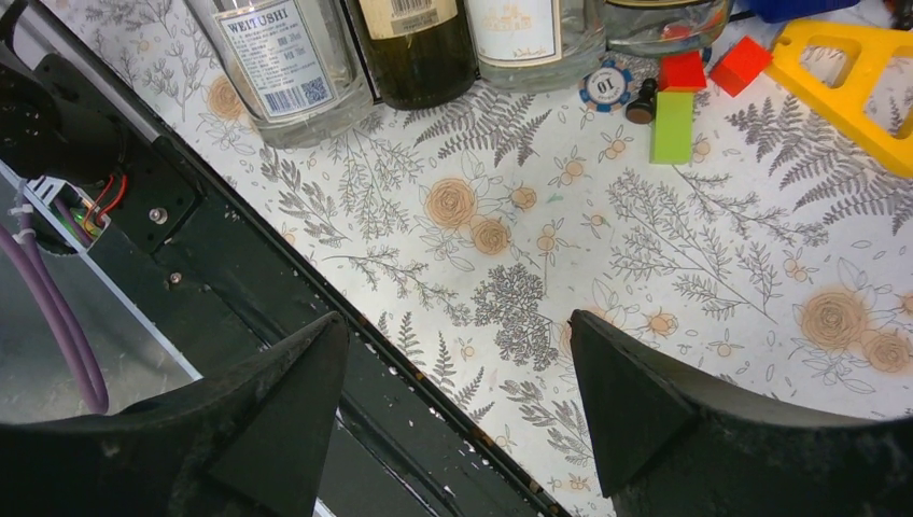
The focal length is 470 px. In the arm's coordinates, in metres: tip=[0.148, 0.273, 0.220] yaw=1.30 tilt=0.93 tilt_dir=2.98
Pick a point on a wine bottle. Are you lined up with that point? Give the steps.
Wine bottle: pixel (413, 31)
Spot straight below the gripper: (501, 301)
Error right in the image ≈ -0.047 m
Error up in the image ≈ 0.169 m
Image right, in the arm's axes = (cos(yaw), sin(yaw)) = (cos(1.30), sin(1.30)) = (0.267, 0.964)
Image up, in the arm's axes = (-sin(yaw), cos(yaw)) = (-0.964, 0.267)
Move = error right · image right + error up · image up = -0.047 · (0.267, 0.964) + 0.169 · (-0.964, 0.267) = (-0.175, 0.000) m
Goal = tip + move = (0.148, 0.273) + (-0.175, 0.000) = (-0.027, 0.273) m
Length of the move = √((-0.175)² + 0.000²) = 0.175 m
Lined up (within 0.02 m)? 0.175 ≥ 0.02, so no
